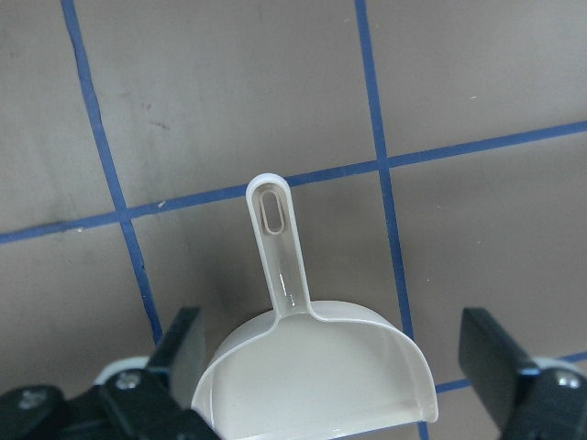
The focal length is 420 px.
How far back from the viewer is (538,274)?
0.407m

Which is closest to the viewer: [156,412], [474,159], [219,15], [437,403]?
[156,412]

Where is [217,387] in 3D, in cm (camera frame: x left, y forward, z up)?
(7.5, 40.1, -15.9)

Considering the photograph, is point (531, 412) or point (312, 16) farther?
point (312, 16)

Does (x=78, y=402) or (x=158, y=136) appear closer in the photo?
(x=78, y=402)

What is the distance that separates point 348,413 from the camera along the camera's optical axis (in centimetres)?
41.5

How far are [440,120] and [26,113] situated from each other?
1.179 feet

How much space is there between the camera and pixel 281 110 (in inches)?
14.61

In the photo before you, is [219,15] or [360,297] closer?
[219,15]

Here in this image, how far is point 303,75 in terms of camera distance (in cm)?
36.8

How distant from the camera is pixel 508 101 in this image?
38.4 centimetres

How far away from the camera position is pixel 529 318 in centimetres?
41.3

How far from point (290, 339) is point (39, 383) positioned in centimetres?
23.6

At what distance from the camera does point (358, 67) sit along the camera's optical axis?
37.0 cm

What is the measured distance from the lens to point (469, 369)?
137mm

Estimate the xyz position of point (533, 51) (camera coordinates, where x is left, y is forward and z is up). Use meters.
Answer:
(-0.212, 0.380, 0.150)

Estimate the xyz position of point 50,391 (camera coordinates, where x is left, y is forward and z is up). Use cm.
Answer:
(5.6, 9.6, -3.9)

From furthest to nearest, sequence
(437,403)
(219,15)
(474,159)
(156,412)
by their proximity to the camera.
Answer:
(437,403), (474,159), (219,15), (156,412)

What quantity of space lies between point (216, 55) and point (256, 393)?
1.021 feet

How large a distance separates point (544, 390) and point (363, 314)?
28.9cm

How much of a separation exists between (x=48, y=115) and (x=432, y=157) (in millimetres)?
337

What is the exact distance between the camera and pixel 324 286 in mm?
396

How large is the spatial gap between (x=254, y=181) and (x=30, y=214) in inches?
7.76
